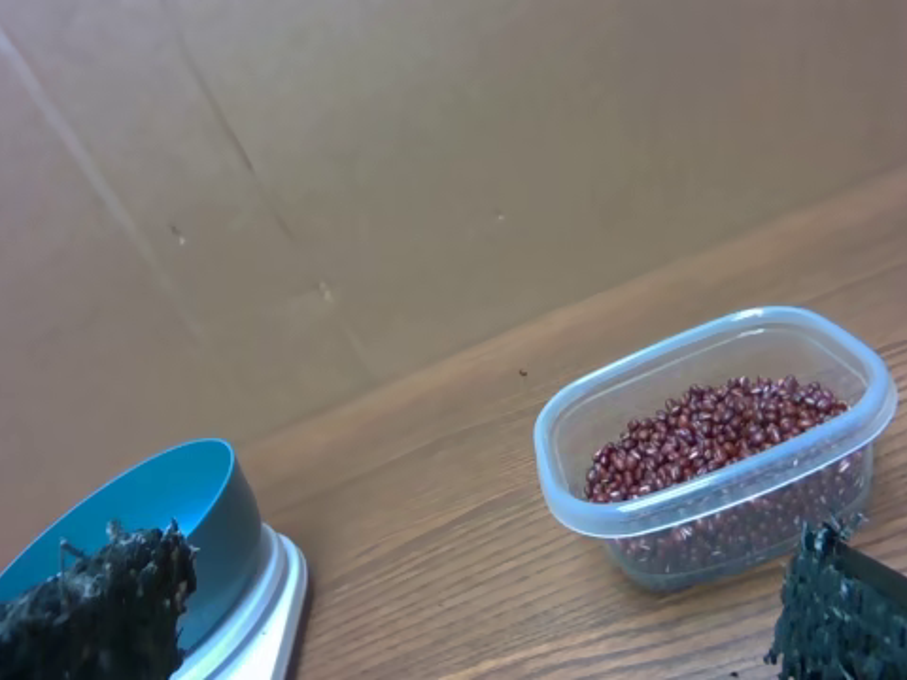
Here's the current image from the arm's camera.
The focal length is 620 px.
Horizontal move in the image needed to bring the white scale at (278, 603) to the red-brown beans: right.
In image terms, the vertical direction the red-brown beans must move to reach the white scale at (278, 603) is down.
